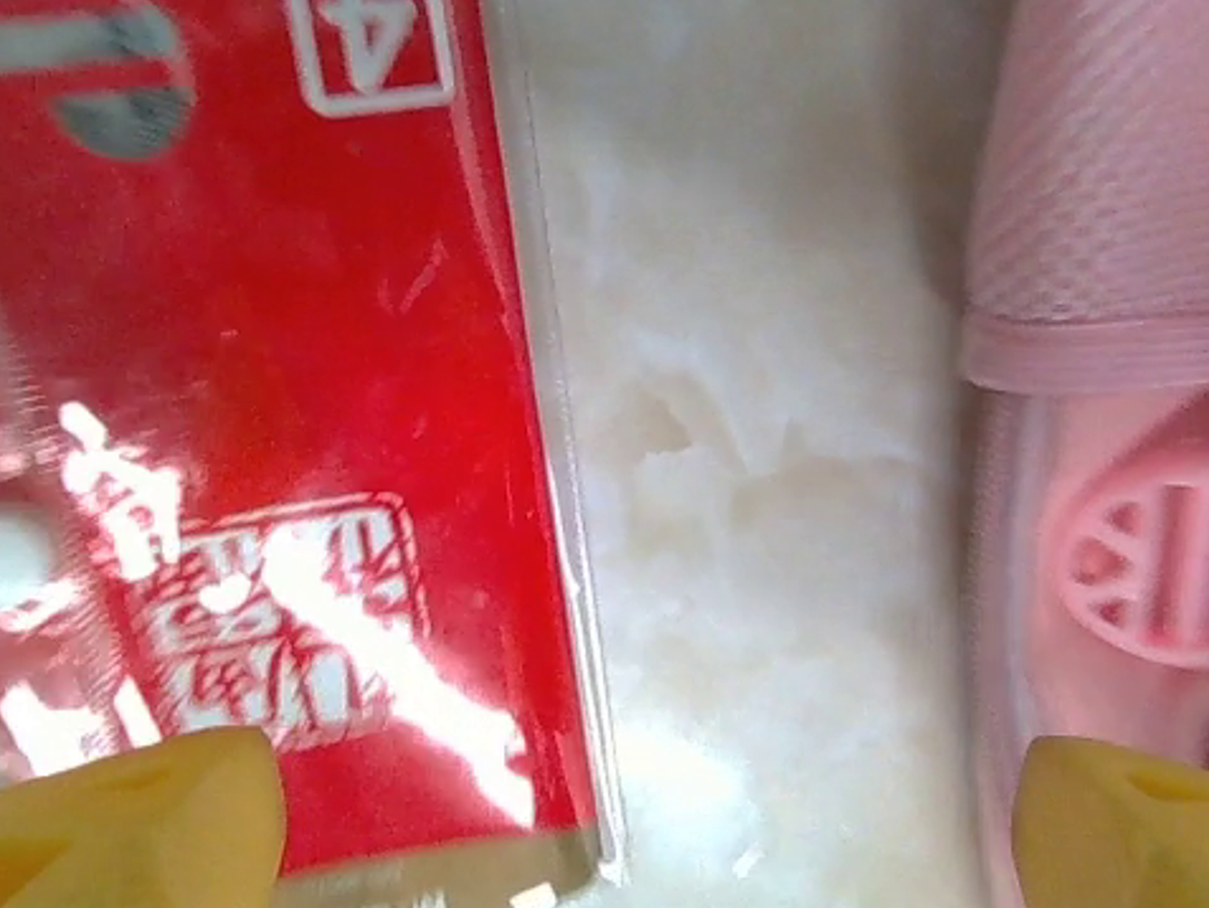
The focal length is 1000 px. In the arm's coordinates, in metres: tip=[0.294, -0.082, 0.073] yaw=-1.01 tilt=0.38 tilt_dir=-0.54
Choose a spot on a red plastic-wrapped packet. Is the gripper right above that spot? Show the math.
Red plastic-wrapped packet: pixel (204, 310)
Spot straight below the gripper: (515, 550)
Offset right in the picture ≈ -0.038 m
Offset up in the picture ≈ 0.037 m
Picture right, in the arm's axes = (cos(yaw), sin(yaw)) = (cos(-1.01), sin(-1.01)) = (0.532, -0.847)
Picture up, in the arm's axes = (-sin(yaw), cos(yaw)) = (0.847, 0.532)
Move = offset right × picture right + offset up × picture up = -0.038 × (0.532, -0.847) + 0.037 × (0.847, 0.532) = (0.011, 0.052) m
New position = tip + move = (0.294, -0.082) + (0.011, 0.052) = (0.305, -0.030) m
Length of the move = √(0.011² + 0.052²) = 0.053 m
Lined up (within 0.02 m)? 0.053 ≥ 0.02, so no
